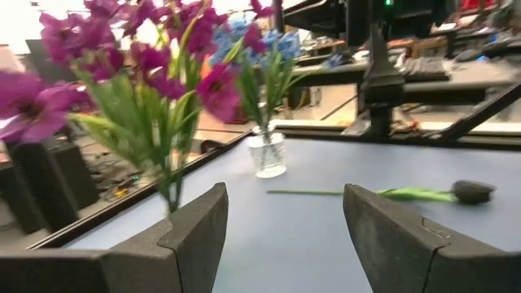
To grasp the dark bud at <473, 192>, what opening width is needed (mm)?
about 31 mm
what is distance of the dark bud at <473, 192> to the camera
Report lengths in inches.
about 14.1 in
